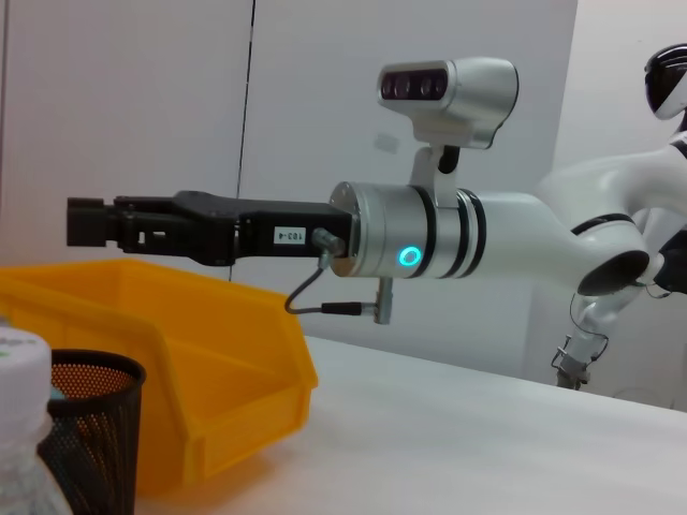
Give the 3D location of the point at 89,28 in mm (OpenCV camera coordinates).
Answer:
(-215, -203, 576)

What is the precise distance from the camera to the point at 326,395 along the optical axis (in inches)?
25.59

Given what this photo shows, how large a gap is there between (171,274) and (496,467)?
0.31 meters

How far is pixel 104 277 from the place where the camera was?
0.57 m

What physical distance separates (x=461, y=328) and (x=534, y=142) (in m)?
0.25

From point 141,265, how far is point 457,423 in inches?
12.73

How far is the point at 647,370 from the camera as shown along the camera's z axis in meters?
2.25

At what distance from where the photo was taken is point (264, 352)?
20.07 inches

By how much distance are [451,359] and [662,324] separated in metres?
1.69

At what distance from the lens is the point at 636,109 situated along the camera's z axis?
88.39 inches

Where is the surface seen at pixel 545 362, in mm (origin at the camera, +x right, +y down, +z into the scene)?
(733, 357, 2302)

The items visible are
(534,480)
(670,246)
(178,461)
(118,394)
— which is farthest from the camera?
(670,246)

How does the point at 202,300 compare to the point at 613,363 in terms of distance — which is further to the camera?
the point at 613,363

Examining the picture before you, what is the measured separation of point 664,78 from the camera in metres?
1.92

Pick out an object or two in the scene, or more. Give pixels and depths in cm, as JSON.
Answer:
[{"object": "pen holder", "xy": [91, 429], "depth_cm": 31.6}, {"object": "trash can", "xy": [161, 354], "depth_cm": 39.1}]

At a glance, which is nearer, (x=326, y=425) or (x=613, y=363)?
(x=326, y=425)

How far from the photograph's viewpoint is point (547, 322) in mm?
2305

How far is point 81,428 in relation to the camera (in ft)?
1.02
